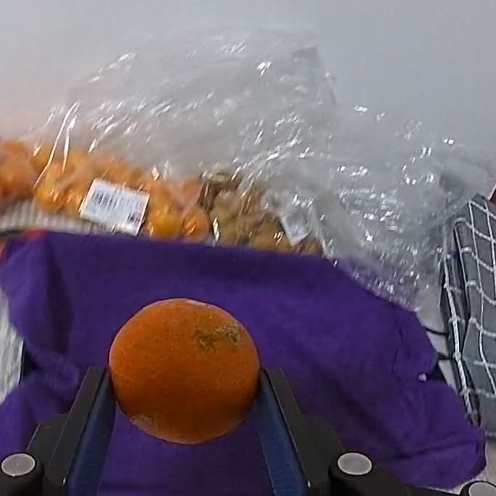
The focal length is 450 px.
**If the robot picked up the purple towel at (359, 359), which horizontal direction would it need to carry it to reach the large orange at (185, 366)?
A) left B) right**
A

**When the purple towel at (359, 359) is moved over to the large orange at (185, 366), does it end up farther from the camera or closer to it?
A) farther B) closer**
B

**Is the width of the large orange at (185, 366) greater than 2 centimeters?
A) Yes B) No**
A

